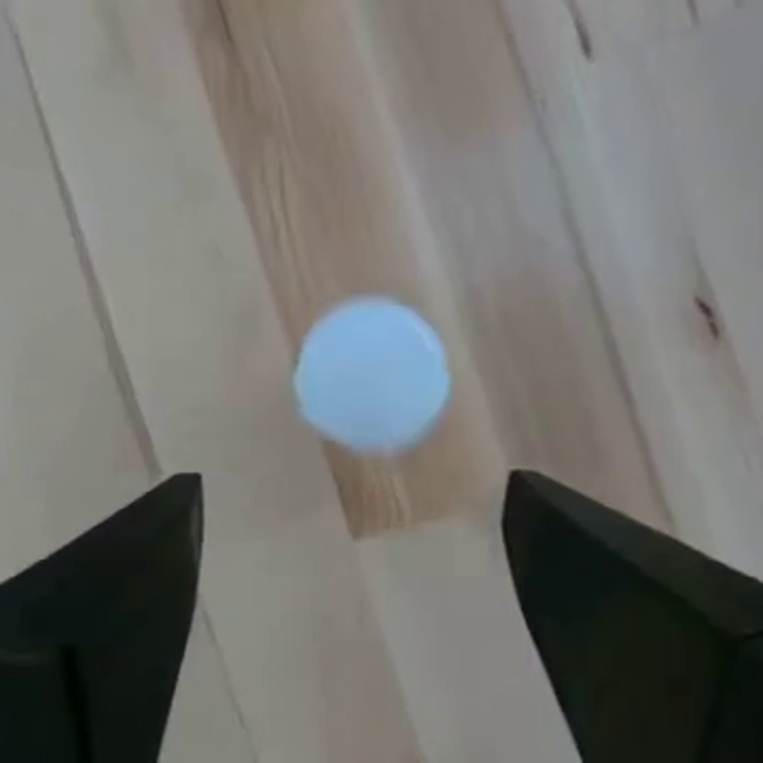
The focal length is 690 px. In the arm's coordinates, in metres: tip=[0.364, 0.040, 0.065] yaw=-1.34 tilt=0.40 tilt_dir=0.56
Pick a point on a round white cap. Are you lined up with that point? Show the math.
Round white cap: at (371, 371)
Going straight down, the gripper lands at: (372, 459)
Gap right in the image ~ 0.001 m
Gap up in the image ~ 0.020 m
Image right, in the arm's axes = (cos(yaw), sin(yaw)) = (cos(-1.34), sin(-1.34)) = (0.229, -0.973)
Image up, in the arm's axes = (-sin(yaw), cos(yaw)) = (0.973, 0.229)
Move = gap right * image right + gap up * image up = 0.001 * (0.229, -0.973) + 0.020 * (0.973, 0.229) = (0.020, 0.004) m
New position = tip + move = (0.364, 0.040) + (0.020, 0.004) = (0.384, 0.044) m
Distance to move = sqrt(0.020**2 + 0.004**2) = 0.02040 m
Lined up (within 0.02 m)? 0.02040 >= 0.02, so no
